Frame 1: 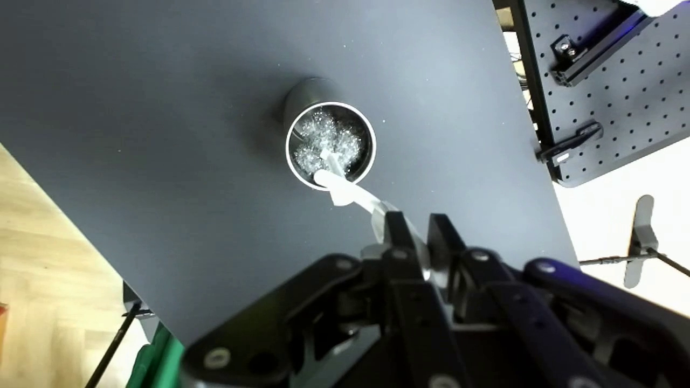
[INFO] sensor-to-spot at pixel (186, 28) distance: 52.4 centimeters.
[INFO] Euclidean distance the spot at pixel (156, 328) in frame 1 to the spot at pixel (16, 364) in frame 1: 64.2 centimeters.
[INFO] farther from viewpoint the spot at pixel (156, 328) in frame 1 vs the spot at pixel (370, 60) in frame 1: The spot at pixel (156, 328) in frame 1.
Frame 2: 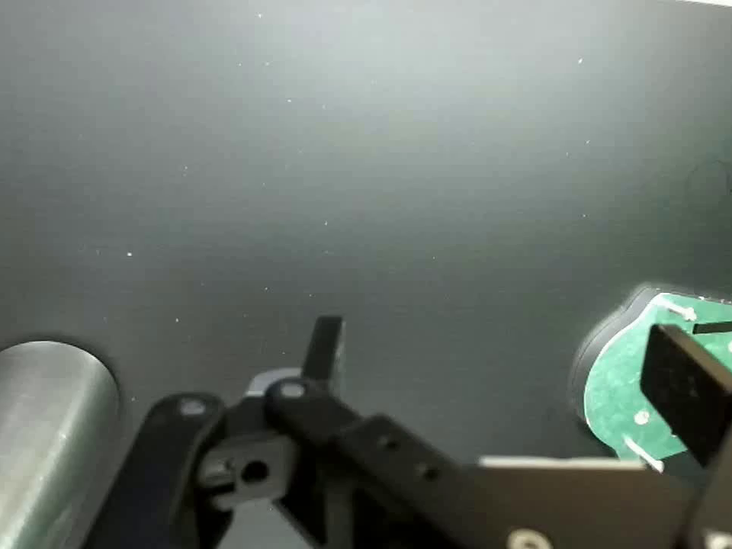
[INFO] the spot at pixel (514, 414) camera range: 54.7 centimeters.
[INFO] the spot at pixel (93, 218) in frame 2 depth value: 40.5 centimeters.
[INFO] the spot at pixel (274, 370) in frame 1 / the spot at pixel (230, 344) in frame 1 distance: 1.1 centimeters.
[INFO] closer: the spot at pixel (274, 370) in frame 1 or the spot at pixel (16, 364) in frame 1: The spot at pixel (274, 370) in frame 1.
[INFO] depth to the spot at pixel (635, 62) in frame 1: 61.8 centimeters.
